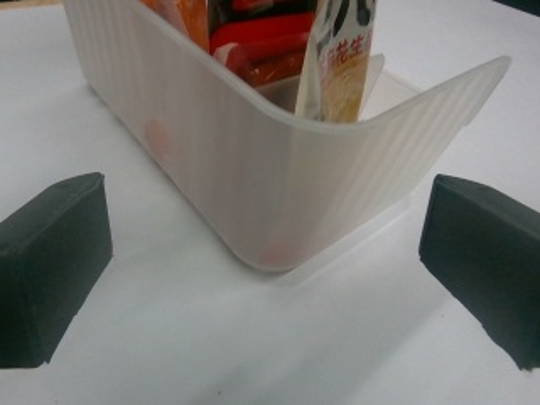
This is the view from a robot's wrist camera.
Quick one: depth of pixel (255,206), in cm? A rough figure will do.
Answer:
14 centimetres
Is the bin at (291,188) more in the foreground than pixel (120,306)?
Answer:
yes
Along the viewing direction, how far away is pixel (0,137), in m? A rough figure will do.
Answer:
0.21 metres
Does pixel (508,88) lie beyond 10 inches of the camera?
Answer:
yes
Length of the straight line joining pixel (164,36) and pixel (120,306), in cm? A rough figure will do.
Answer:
11 centimetres
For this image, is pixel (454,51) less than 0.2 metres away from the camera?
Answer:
no
